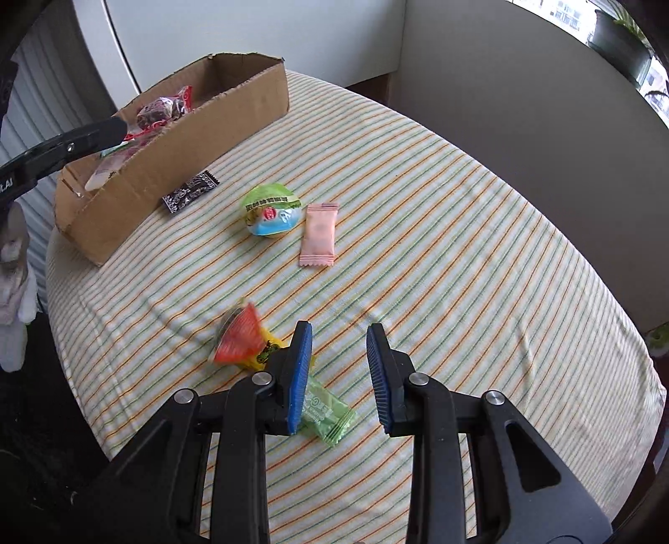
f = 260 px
the pink packet at 318,234, width

2.2 cm

Which has the larger distance to the camera, the light green packet at 328,412 or the black packet at 190,192?

the black packet

Which one is more distant from the lens: the cardboard box or the round green-topped snack?

the cardboard box

Determine the distance from the table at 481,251 to the pink packet at 318,234.

12.2 cm

How far does the orange-yellow packet at 242,339 sit from the light green packet at 328,412?

6.4 cm

Estimate depth: the pink packet at 318,234.

18.0 cm

